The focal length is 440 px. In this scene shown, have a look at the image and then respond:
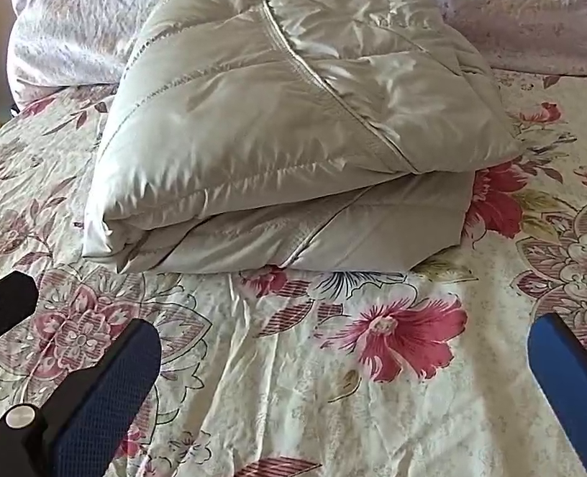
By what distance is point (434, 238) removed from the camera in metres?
0.265

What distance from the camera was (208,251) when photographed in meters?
0.282

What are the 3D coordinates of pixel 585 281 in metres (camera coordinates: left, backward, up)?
(-0.178, -0.229, -0.031)

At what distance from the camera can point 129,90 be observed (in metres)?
0.310

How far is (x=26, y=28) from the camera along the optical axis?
0.576 metres

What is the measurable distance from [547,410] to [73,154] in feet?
1.692

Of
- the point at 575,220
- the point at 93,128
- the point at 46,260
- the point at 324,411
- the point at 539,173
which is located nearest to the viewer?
the point at 324,411

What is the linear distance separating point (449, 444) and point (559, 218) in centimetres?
17.5

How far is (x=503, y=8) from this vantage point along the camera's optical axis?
1.242ft

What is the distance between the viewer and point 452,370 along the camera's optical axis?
0.720 ft

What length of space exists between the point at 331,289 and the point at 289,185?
0.247 feet

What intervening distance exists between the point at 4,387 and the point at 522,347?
0.357m

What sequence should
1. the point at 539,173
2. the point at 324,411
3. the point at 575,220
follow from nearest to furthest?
the point at 324,411 < the point at 575,220 < the point at 539,173

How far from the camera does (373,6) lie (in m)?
0.301

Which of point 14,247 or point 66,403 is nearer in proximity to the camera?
point 66,403

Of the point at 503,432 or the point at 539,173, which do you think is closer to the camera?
the point at 503,432

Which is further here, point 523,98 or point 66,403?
point 523,98

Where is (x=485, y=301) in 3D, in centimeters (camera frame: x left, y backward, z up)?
(-11.1, -24.2, -3.9)

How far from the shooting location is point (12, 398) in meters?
0.265

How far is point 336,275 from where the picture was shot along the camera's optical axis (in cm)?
28.3

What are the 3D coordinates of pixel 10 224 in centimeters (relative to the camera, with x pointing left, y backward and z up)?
(30.8, -40.9, 0.6)

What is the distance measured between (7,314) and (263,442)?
14.3 centimetres

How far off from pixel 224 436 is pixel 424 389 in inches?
4.34
